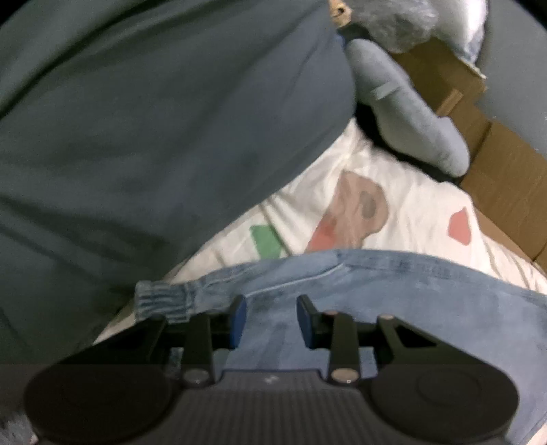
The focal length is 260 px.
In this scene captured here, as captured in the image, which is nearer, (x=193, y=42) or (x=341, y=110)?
(x=193, y=42)

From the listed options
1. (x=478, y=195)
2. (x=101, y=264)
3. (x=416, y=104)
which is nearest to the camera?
(x=101, y=264)

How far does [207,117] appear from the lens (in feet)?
0.52

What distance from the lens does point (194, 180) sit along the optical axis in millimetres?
174

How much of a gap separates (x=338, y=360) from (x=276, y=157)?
189 mm

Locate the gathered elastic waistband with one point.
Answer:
(160, 297)

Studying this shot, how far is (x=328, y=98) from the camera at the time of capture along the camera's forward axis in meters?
0.22

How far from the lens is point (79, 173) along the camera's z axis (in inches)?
4.53

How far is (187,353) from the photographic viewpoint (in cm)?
6.8

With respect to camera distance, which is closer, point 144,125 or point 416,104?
point 144,125

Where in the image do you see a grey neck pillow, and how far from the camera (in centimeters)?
(410, 113), 24.4 centimeters

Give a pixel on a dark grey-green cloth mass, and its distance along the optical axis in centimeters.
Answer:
[154, 136], 13.9 centimeters

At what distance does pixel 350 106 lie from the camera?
9.97 inches

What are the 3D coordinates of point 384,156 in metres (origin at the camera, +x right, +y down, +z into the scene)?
(0.153, -0.112, 0.294)

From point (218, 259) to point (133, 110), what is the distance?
0.463 ft

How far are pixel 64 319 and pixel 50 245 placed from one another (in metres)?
0.07

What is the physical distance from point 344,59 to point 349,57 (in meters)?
0.05

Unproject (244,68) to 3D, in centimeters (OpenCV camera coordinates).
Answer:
(-1.7, -12.7, 15.5)

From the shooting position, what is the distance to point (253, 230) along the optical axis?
0.24 metres

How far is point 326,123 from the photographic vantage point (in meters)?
0.24
